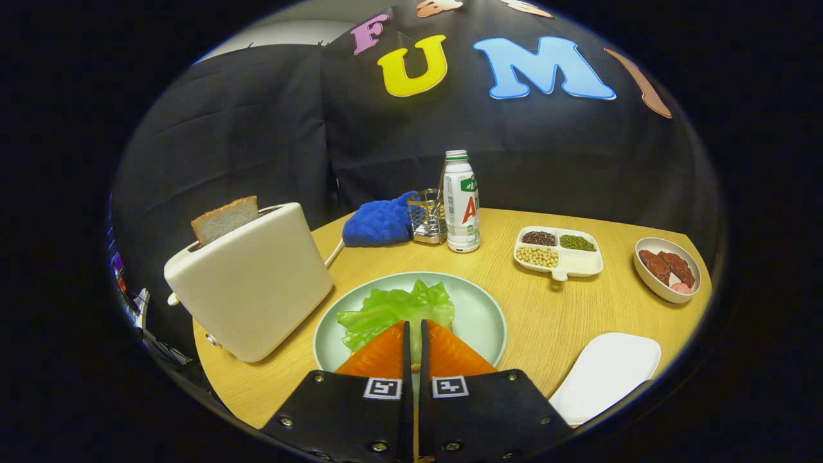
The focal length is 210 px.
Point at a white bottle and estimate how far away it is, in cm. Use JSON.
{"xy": [461, 201], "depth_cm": 34.0}
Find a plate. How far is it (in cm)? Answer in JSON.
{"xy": [478, 325], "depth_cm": 21.1}
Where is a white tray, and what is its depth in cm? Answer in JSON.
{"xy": [578, 262], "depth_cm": 26.2}
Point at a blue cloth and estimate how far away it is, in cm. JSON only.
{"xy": [378, 226], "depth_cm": 45.3}
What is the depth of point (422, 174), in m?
0.677
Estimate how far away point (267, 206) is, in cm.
75.4
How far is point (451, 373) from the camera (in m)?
0.078
